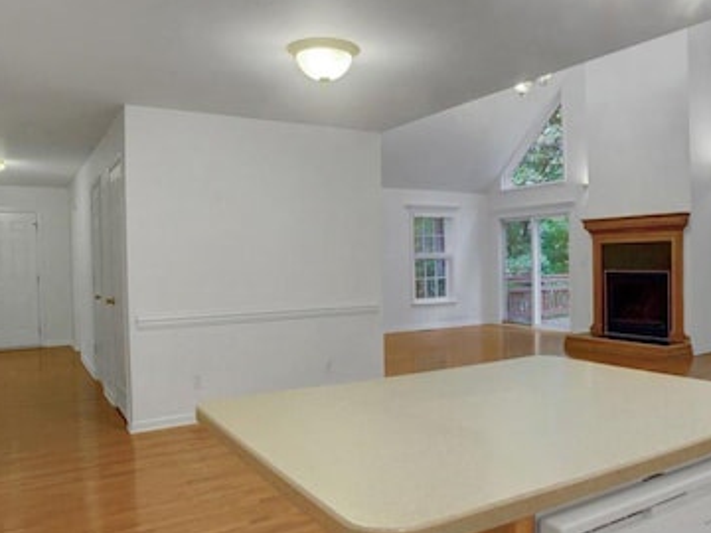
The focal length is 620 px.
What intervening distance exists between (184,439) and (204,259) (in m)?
1.35

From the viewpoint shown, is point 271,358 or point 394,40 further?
point 271,358

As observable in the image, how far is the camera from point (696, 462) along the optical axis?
3.99 feet

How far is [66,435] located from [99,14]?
3129 mm

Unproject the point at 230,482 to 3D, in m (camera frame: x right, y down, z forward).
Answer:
(-0.70, 1.23, 3.63)

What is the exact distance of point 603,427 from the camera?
4.07 ft

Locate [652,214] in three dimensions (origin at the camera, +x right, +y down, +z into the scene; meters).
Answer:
(3.56, -0.63, 7.02)

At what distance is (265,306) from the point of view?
206 inches

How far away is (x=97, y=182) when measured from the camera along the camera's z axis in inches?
247

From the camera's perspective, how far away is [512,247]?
34.9 feet

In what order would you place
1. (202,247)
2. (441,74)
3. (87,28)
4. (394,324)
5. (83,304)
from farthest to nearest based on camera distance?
(394,324), (83,304), (202,247), (441,74), (87,28)

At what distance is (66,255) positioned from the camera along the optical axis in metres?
9.67

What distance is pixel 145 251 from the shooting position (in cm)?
477

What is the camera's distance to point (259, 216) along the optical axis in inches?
205

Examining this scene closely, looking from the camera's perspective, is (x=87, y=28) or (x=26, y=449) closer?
(x=87, y=28)

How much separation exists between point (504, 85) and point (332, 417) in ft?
11.2

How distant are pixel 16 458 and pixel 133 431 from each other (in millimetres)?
728

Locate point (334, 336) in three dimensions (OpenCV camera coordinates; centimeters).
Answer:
(-16, 62, 555)

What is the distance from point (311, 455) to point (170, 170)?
406 cm

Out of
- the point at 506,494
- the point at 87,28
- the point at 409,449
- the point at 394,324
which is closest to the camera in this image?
the point at 506,494

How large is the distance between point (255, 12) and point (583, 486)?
2.66m

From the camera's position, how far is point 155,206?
15.7 feet

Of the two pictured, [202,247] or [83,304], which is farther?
[83,304]
